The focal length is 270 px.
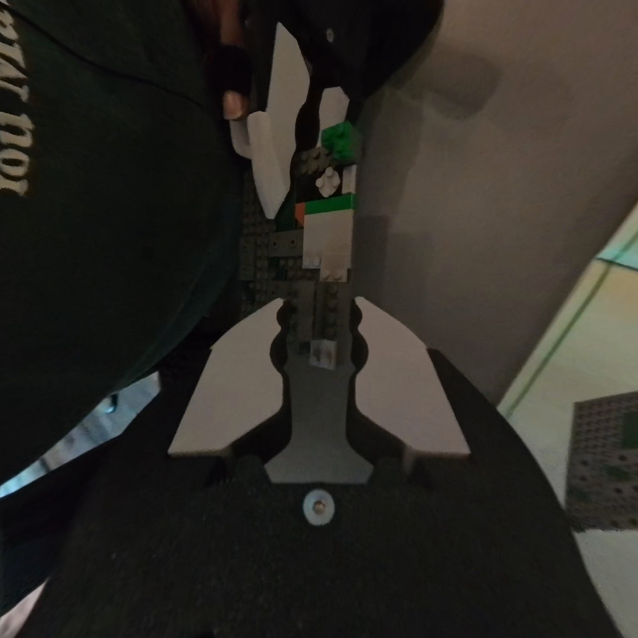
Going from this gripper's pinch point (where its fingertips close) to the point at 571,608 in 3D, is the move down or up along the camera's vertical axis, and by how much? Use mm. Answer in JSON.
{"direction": "down", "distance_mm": 53}

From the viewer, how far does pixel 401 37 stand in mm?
191

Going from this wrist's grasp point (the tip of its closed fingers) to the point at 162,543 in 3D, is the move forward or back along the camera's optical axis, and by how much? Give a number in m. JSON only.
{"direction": "back", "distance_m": 0.099}

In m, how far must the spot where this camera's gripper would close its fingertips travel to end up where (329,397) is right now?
0.131

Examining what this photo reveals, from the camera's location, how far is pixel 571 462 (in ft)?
0.539

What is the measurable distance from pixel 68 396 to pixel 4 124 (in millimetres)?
158

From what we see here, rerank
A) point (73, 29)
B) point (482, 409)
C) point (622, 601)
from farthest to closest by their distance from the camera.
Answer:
point (622, 601), point (73, 29), point (482, 409)

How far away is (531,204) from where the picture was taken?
170mm

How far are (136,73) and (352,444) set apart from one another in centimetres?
23.1

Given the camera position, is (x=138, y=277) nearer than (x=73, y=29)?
No

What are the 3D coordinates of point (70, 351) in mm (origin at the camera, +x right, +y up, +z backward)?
(-163, -21, -176)

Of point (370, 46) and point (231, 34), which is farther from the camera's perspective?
point (370, 46)

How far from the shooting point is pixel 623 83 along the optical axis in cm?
14.8

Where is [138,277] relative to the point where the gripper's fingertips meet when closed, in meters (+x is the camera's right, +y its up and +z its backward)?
(-0.129, 0.021, -0.046)

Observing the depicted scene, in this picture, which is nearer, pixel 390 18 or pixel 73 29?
pixel 73 29

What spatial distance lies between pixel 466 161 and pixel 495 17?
0.089m

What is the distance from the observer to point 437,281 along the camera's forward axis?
19.7 centimetres

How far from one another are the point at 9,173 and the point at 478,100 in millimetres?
271

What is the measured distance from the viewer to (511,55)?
0.171 metres

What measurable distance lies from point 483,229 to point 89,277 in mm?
257

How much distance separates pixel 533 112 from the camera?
0.167 m

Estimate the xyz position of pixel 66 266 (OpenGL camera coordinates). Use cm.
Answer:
(-14.6, 3.0, -15.4)

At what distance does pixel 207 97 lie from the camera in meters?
0.194

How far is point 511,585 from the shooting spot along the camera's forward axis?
0.133 ft

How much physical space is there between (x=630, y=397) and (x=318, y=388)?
203 millimetres

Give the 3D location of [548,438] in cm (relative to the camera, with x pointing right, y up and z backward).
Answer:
(14.5, -7.6, -16.9)

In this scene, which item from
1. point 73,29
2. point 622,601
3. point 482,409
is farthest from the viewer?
point 622,601
